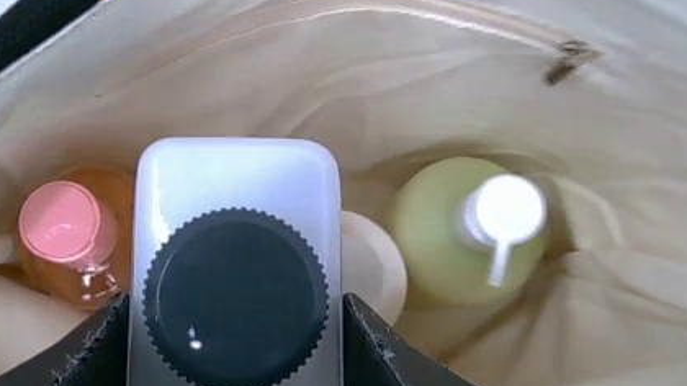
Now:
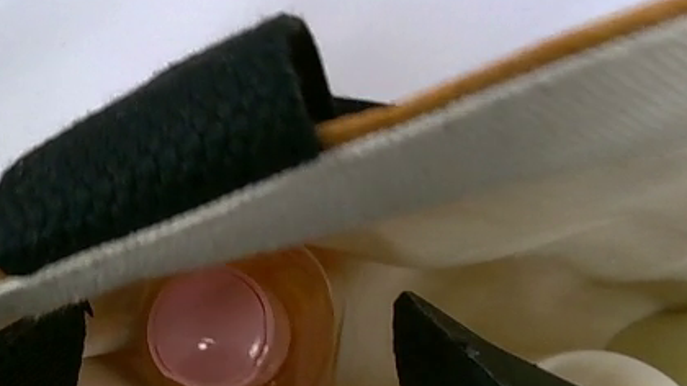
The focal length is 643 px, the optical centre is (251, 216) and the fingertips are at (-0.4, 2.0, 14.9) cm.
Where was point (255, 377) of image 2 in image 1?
[94, 251]
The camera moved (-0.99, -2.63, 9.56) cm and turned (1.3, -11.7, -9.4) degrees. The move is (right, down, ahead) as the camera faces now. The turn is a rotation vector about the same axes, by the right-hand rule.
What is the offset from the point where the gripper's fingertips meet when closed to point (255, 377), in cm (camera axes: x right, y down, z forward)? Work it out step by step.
In image 1: (94, 251)
Lens distortion: small
With the camera's turn undone = (94, 251) rotated by (-1.3, 11.7, 9.4) degrees = (223, 250)
Parallax in y = 250 - 377 = -127 px
Pixels from centre = 250 - 216 = 34 px
Depth = (focal length · move down - pixels from centre · move ahead) / parallax = (643 · (-2.63) - 34 · 9.56) / (-127) = (-1691.09 - 325.04) / (-127) = -2016.13 / (-127) = 15.9 cm
Right of the camera = (x - centre x) · depth / focal length = (255 - 251) · 15.9 / 643 = 0.1 cm
Down from the camera = (y - centre y) · depth / focal length = (377 - 216) · 15.9 / 643 = 4.0 cm
From the fingertips = (right, down, depth) - fingertips = (0.1, 4.0, 15.9) - (-0.4, 2.0, 14.9) = (0.5, 2.0, 1.0) cm
Between the fingers? no
